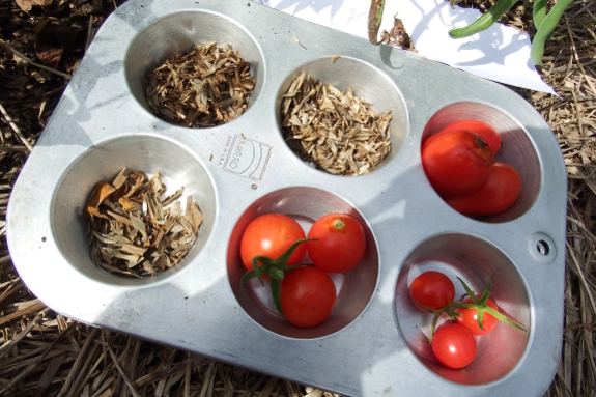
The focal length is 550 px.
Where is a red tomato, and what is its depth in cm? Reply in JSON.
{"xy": [490, 193], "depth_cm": 26.9}
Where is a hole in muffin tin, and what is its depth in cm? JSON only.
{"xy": [109, 169], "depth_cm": 28.2}
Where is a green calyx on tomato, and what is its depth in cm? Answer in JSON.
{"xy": [473, 306], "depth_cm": 24.2}
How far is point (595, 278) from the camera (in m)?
0.312
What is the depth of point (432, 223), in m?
0.268
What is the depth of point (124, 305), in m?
0.247
